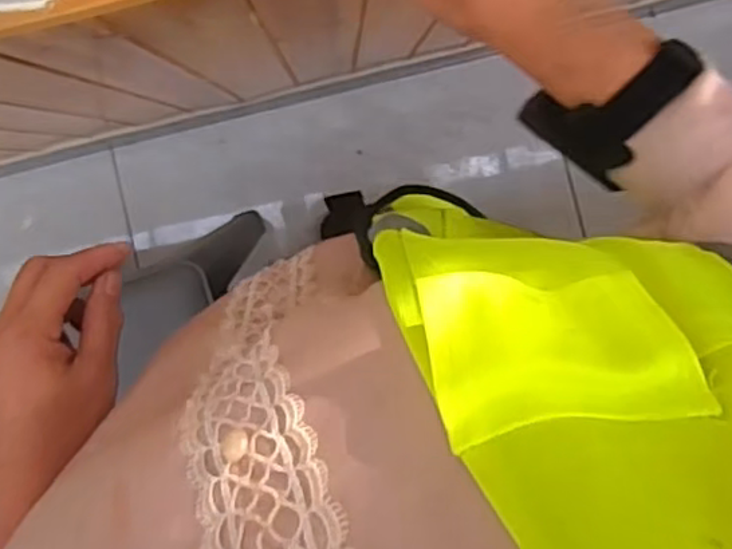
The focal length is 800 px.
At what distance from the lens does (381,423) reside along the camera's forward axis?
0.261m

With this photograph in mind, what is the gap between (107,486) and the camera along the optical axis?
0.293 m

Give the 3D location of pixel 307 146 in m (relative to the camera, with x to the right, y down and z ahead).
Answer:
(-0.111, -0.236, 1.428)

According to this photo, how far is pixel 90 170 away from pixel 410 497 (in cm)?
131.1

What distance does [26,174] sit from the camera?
4.559 ft

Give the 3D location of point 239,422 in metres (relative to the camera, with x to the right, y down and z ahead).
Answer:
(-0.046, 0.050, 0.289)

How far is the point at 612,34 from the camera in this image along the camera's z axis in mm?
394

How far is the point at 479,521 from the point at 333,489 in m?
0.046

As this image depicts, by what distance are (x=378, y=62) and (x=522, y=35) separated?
0.887m

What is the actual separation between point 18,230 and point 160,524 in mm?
1311

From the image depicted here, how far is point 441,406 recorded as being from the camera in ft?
0.791

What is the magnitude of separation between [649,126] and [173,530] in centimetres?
27.8

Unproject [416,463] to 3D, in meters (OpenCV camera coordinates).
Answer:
(0.012, 0.052, 0.246)

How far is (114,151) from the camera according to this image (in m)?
1.408

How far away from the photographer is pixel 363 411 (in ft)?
0.878

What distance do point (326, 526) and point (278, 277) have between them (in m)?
0.209

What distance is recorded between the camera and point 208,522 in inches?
10.31

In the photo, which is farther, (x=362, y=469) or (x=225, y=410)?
(x=225, y=410)

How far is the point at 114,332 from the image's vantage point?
432 mm
